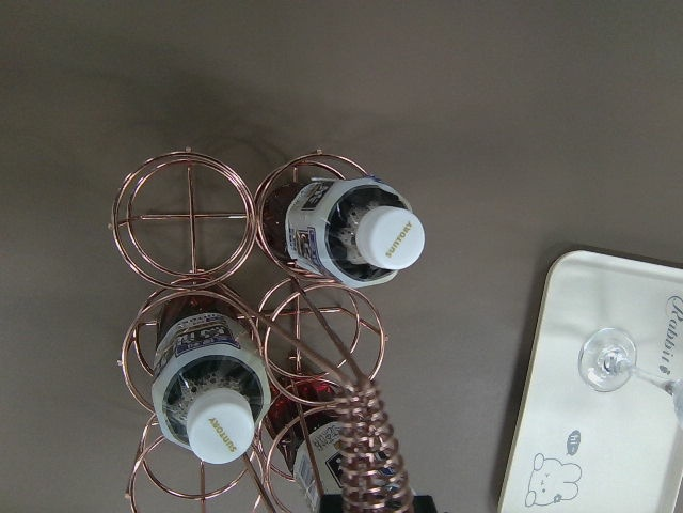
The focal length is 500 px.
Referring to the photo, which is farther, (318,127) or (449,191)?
(449,191)

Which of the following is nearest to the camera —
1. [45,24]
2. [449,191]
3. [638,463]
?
[45,24]

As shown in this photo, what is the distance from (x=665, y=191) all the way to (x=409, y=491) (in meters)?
0.47

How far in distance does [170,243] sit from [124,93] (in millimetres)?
126

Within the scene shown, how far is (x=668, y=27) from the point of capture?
1.648 feet

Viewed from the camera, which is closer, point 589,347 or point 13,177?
point 13,177

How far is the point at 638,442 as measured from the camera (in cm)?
54.8

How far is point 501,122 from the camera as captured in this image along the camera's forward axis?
1.558 feet

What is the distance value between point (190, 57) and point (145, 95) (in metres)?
0.05

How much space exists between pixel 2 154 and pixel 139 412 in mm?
238

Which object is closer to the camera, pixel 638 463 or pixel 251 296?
pixel 251 296

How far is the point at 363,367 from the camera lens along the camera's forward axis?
1.553 feet

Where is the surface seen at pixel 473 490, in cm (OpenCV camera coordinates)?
(13.6, 23.8, 51.3)

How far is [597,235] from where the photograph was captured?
51.0 centimetres

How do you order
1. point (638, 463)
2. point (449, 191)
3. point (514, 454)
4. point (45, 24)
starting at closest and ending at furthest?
point (45, 24)
point (449, 191)
point (514, 454)
point (638, 463)

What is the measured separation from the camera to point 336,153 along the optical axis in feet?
1.46

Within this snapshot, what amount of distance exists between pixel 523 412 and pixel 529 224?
0.19 meters

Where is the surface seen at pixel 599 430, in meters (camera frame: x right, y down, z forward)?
(0.278, 0.184, 0.535)

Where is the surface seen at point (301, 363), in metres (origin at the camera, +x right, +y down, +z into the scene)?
(-0.037, 0.096, 0.456)

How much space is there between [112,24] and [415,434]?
0.45m

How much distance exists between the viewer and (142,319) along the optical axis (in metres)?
0.42

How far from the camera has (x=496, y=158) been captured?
0.48m

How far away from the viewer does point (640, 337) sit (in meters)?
0.53
